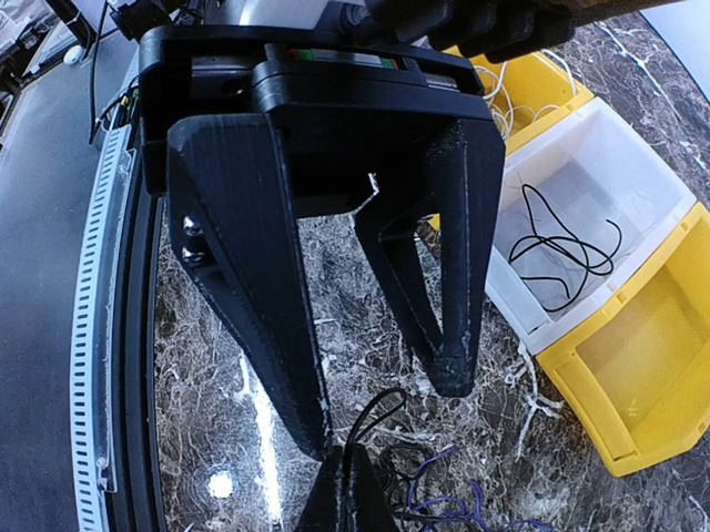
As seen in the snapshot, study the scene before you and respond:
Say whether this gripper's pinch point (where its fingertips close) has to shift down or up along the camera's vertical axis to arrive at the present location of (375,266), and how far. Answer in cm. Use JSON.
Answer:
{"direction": "up", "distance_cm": 5.2}

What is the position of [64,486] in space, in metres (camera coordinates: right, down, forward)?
(-0.310, 0.243, 0.293)

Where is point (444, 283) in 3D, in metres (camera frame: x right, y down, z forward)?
(0.027, 0.004, 0.103)

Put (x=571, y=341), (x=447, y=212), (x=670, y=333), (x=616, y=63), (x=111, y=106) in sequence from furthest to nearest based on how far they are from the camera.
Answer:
(x=111, y=106) > (x=616, y=63) > (x=670, y=333) > (x=571, y=341) > (x=447, y=212)

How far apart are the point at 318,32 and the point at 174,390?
32.5cm

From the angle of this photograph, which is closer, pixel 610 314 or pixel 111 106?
pixel 610 314

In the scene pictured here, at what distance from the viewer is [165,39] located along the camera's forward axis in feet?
0.21

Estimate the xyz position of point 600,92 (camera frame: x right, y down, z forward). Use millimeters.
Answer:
(295, -201, 338)

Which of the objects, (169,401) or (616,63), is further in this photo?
(616,63)

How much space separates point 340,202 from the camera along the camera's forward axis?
0.13 metres

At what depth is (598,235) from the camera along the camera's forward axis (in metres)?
0.29

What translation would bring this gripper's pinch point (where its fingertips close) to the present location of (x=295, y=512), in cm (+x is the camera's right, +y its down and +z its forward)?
(-4.0, 14.6, 16.7)

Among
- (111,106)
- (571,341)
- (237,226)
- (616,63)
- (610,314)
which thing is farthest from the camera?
(111,106)

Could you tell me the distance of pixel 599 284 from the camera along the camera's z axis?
10.78 inches

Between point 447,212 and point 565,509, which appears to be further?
point 565,509

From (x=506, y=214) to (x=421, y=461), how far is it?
21.7 centimetres

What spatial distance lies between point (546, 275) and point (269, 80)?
0.943 ft

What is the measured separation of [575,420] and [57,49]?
3.832ft

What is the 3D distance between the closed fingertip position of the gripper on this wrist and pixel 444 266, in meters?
0.06

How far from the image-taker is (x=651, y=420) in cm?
21.4

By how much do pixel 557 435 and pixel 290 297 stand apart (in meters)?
0.28

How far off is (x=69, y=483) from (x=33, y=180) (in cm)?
46.6

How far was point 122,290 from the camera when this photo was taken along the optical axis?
0.36m

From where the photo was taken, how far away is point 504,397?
265mm

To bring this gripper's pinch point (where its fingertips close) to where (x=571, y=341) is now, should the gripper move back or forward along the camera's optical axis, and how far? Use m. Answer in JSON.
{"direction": "forward", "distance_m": 0.126}

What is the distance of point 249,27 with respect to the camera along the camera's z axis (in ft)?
0.24

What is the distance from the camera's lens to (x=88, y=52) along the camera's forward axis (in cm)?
57.7
